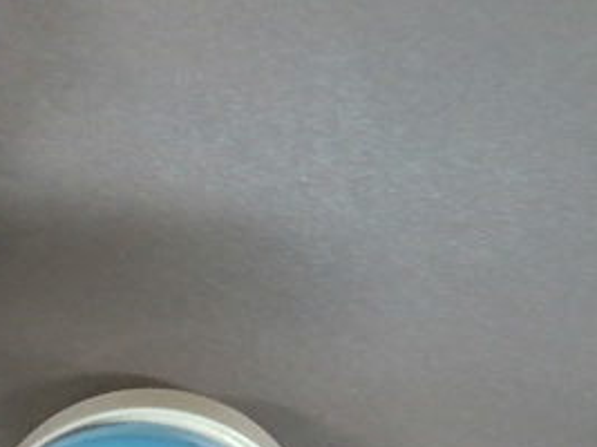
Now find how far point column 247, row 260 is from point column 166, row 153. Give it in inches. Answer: Close to 1.1in.
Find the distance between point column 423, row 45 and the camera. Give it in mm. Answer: Point column 423, row 45 sits about 183mm away.
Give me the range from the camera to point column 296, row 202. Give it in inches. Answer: Approximately 7.0in.
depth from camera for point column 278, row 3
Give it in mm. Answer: Estimated at 178mm.
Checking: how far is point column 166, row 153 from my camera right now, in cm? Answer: Close to 17.5cm.
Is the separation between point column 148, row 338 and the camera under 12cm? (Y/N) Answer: N
